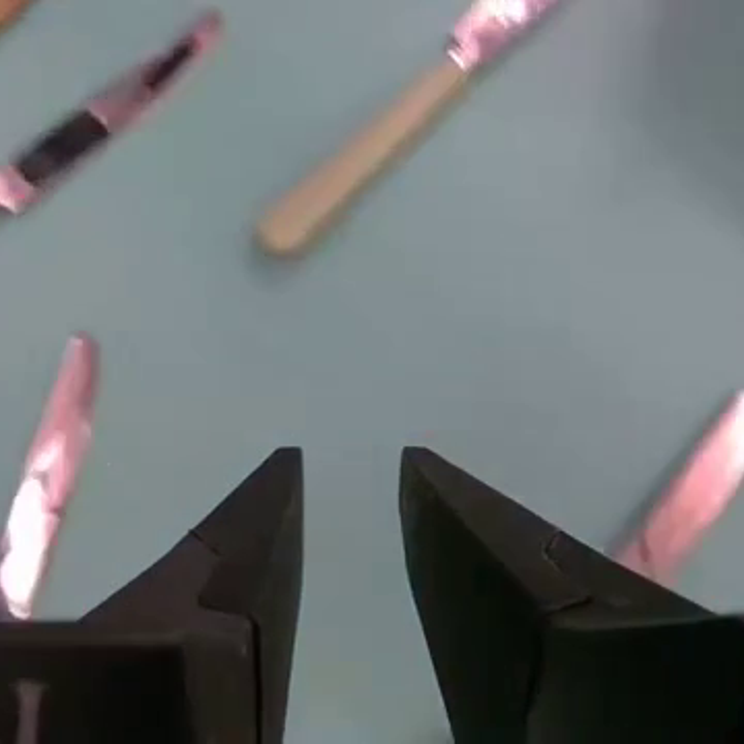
If the picture loses rows of pixels from its bottom, does the pale yellow handle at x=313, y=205 outlast the blade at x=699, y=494? Yes.
If this photo were flipped upside down, would the blade appear above the pale yellow handle? Yes.
Would a person facing the camera see the blade to the left of the pale yellow handle? Yes.
In the camera view, which side of the blade, right or left, faces away from the gripper? Right.
